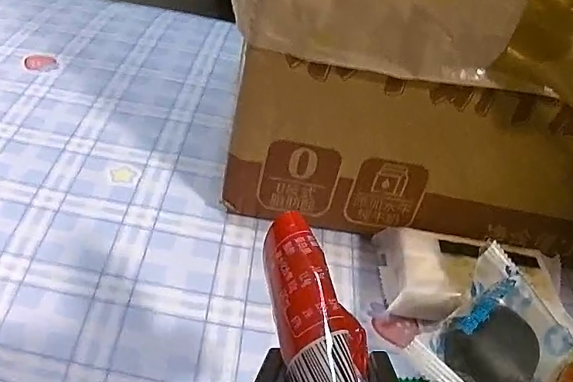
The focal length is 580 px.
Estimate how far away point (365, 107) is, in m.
0.254
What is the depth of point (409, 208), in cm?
29.3
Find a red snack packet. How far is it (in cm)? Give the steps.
Location: (322, 340)
Endpoints: (283, 359), (366, 348)
Span in pixels = sqrt((366 - 283)^2 + (359 - 348)^2) = 84 px
Physical span: about 2.0 cm
Depth = focal length * physical span / span in pixels = 580 * 2.0 / 84 = 13.8 cm
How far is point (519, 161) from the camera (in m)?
0.275
